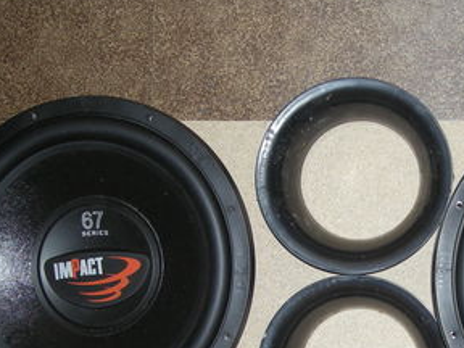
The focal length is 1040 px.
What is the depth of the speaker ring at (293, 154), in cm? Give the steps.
Edges: (254, 176), (453, 176)
Physical span: about 24.6 cm
Apparent span = 453 - 254 = 199 px
Depth = focal length * physical span / apparent span = 1040 * 24.6 / 199 = 128.6 cm
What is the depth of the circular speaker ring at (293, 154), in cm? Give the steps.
Edges: (254, 176), (453, 176)
Physical span: about 24.6 cm
Apparent span = 453 - 254 = 199 px
Depth = focal length * physical span / apparent span = 1040 * 24.6 / 199 = 128.6 cm
